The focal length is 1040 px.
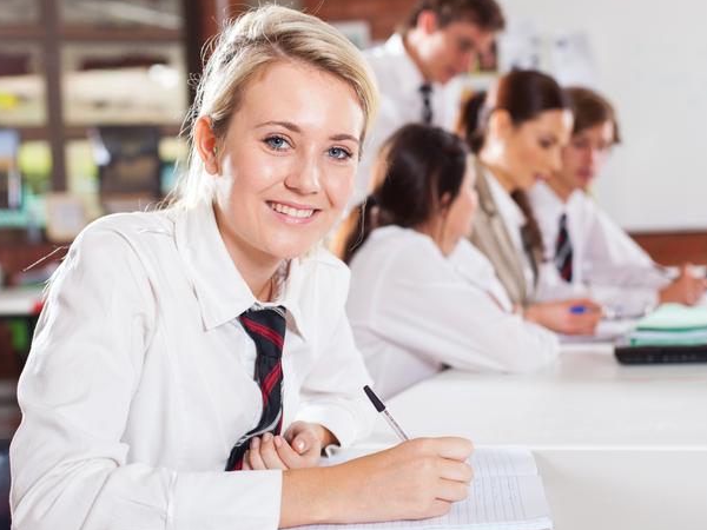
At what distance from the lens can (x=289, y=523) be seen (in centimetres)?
103

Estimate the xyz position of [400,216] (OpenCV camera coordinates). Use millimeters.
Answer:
(105, -111, 2359)

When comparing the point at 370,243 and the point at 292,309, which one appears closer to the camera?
the point at 292,309

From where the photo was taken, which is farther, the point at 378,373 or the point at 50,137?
the point at 50,137

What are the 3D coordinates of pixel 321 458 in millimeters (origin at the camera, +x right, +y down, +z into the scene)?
(-43, 255, 1370)

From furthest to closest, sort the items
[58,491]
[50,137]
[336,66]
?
[50,137], [336,66], [58,491]

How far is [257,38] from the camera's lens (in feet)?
4.41

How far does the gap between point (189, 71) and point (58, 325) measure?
4532 mm

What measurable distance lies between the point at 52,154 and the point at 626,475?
4.69 meters

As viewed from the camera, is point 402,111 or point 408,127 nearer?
point 408,127

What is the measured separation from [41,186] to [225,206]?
4.41 meters

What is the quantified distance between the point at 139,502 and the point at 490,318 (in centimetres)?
123

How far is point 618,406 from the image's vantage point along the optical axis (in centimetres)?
167

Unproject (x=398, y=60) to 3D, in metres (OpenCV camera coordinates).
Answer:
(0.15, -0.68, 3.48)

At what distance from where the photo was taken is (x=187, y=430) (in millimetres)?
1269

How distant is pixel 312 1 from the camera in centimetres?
516

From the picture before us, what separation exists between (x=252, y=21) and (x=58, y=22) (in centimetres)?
434

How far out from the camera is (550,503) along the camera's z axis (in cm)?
113

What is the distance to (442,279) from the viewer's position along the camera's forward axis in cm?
216

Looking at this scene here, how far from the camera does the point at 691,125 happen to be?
16.4ft

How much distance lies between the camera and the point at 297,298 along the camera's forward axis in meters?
1.44

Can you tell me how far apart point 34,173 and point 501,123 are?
3175 mm

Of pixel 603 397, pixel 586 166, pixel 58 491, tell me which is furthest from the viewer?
pixel 586 166
